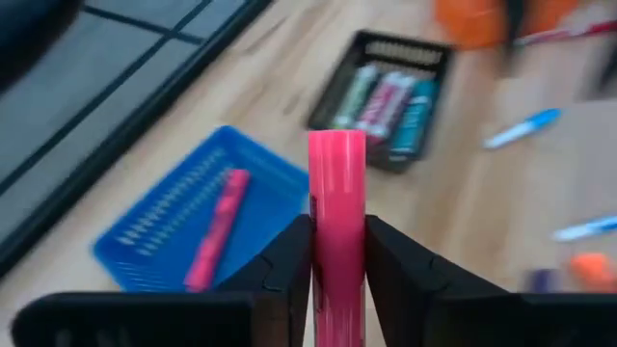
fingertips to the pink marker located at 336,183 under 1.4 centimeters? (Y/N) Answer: N.
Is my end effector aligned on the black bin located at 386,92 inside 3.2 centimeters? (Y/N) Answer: N.
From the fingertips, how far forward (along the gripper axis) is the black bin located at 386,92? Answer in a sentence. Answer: In the gripper's forward direction, the gap from the tips to the black bin located at 386,92 measures 25.9 centimeters.
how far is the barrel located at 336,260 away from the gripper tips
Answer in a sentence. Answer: The barrel located at 336,260 sits 1.8 centimeters from the gripper's fingertips.
